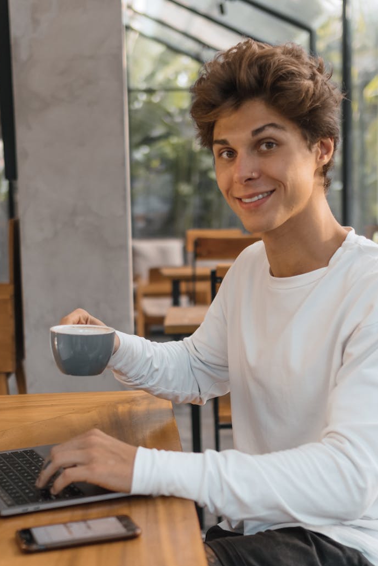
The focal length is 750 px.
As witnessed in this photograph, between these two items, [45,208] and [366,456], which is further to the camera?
[45,208]

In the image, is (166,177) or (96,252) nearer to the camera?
(96,252)

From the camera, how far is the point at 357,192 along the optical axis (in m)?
6.02

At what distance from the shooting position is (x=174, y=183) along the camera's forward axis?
8167mm

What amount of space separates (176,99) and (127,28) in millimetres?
883

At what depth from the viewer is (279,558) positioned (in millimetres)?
976

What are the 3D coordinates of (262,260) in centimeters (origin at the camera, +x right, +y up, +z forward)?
(13, 4, 137)

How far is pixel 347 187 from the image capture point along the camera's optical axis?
20.1ft

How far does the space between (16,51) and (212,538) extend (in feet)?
5.96

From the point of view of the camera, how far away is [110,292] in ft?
8.23

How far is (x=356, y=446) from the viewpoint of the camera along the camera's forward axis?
0.93m

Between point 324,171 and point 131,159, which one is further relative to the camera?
point 131,159

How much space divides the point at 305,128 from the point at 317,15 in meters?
5.41

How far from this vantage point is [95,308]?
252 centimetres

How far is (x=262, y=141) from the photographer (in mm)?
1163

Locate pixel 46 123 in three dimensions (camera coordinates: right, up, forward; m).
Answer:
(-0.47, 0.53, 2.47)

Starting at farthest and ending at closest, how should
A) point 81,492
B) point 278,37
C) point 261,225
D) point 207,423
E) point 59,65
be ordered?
1. point 278,37
2. point 207,423
3. point 59,65
4. point 261,225
5. point 81,492

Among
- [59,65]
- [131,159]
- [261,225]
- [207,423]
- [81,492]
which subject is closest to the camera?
[81,492]

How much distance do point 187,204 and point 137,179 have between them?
0.61 meters

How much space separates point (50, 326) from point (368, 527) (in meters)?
1.66

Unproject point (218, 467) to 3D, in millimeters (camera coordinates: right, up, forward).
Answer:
(36, -228, 916)

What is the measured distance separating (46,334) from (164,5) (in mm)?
5297

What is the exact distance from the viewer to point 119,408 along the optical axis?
4.39ft
